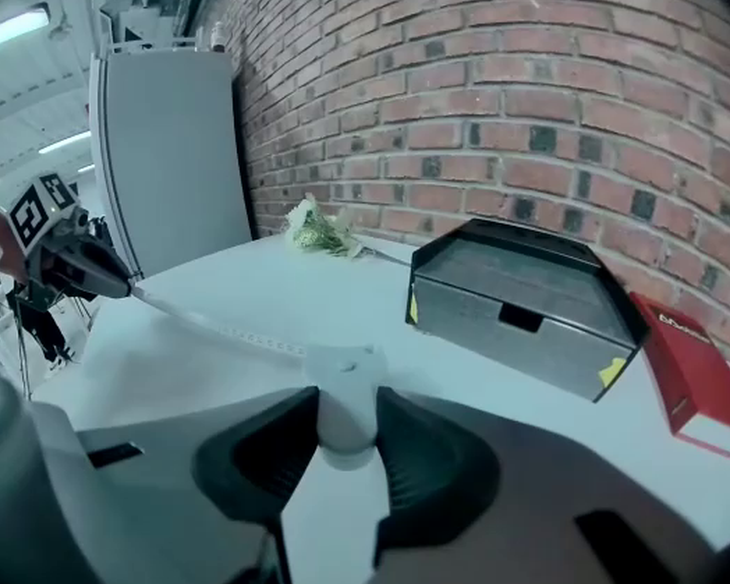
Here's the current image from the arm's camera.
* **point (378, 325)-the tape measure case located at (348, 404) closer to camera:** the tape measure case located at (348, 404)
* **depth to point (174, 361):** 6.6 inches
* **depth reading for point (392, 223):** 18.7 inches
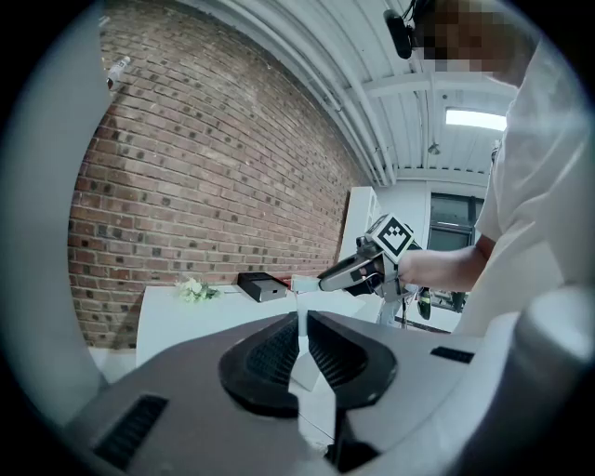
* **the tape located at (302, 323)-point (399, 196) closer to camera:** the tape located at (302, 323)
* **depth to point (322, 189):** 52.5 inches
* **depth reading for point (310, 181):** 47.2 inches
